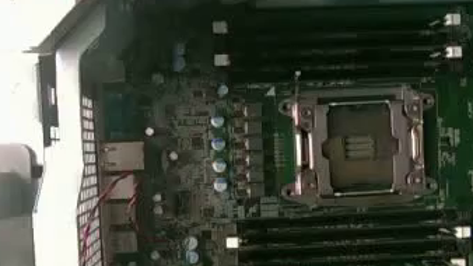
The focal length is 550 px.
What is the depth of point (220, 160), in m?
0.354
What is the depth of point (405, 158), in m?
0.357
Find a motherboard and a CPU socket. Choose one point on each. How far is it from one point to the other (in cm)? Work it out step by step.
Motherboard: pixel (335, 195), depth ≈ 35.7 cm
CPU socket: pixel (360, 136), depth ≈ 35.8 cm
Gap across the image ≈ 4.2 cm
Depth gap = 35.8 − 35.7 = 0.1 cm
Distance = √(gap across the image² + depth gap²) = √(4.2² + 0.1²) = 4.2 cm
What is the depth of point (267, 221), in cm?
35.6
